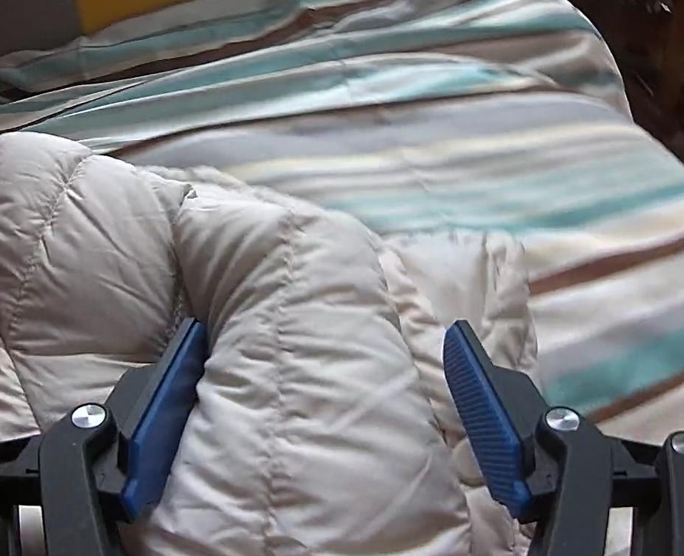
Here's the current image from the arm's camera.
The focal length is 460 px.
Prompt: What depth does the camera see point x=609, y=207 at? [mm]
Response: 284

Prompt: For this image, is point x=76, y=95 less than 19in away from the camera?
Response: no

